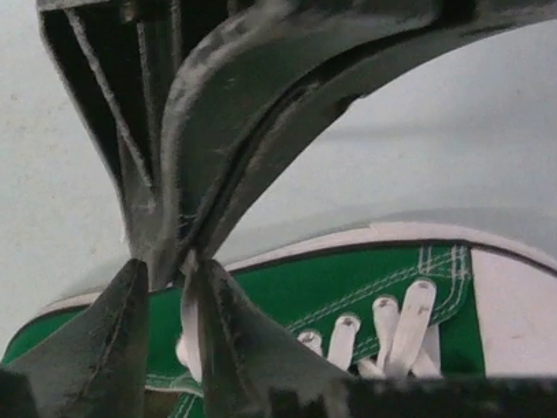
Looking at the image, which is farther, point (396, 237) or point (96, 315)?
point (396, 237)

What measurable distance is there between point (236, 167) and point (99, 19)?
1.70 inches

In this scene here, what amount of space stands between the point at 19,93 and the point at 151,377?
0.507 ft

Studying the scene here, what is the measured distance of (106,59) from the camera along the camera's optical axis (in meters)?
0.123

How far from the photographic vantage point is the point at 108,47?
123 millimetres

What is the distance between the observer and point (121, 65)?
0.125m

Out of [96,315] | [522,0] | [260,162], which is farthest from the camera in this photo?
[260,162]

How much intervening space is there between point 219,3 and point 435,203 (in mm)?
220

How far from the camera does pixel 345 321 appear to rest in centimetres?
24.5

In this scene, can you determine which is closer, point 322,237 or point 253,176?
point 253,176

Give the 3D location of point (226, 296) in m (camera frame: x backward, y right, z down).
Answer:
(-0.112, -0.010, 0.017)

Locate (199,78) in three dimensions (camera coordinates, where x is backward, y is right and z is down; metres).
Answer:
(-0.082, -0.011, -0.018)

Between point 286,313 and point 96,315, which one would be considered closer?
point 96,315

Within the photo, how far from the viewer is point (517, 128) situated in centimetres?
29.6

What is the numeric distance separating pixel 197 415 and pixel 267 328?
13.8 centimetres

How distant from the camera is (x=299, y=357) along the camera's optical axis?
86 millimetres

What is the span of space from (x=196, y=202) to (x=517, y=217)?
0.690ft

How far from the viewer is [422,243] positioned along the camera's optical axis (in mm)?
264

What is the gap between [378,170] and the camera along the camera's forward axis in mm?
291

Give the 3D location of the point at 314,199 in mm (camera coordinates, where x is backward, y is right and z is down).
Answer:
(-289, 15, -5)

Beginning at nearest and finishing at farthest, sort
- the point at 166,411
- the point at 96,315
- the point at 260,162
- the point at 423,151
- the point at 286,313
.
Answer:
the point at 96,315 → the point at 260,162 → the point at 166,411 → the point at 286,313 → the point at 423,151

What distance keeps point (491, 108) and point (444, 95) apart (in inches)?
0.89

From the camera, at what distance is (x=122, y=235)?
28.1 cm
